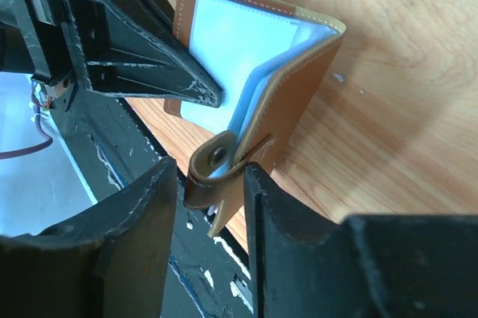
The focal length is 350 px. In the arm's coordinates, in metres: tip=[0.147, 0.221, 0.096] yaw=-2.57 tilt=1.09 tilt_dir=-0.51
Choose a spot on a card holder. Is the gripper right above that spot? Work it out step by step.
Card holder: pixel (255, 37)
Where the gripper would land: (308, 154)
Gap right in the image ≈ 0.003 m
Gap up in the image ≈ 0.061 m
Image right, in the arm's axes = (cos(yaw), sin(yaw)) = (cos(-2.57), sin(-2.57)) = (-0.841, -0.541)
Image up, in the arm's axes = (-sin(yaw), cos(yaw)) = (0.541, -0.841)
Move = gap right * image right + gap up * image up = 0.003 * (-0.841, -0.541) + 0.061 * (0.541, -0.841) = (0.030, -0.053) m
New position = tip + move = (0.147, 0.221) + (0.030, -0.053) = (0.177, 0.168) m
Length of the move = sqrt(0.030^2 + (-0.053)^2) = 0.061 m
Lined up (within 0.02 m)? 0.061 >= 0.02, so no
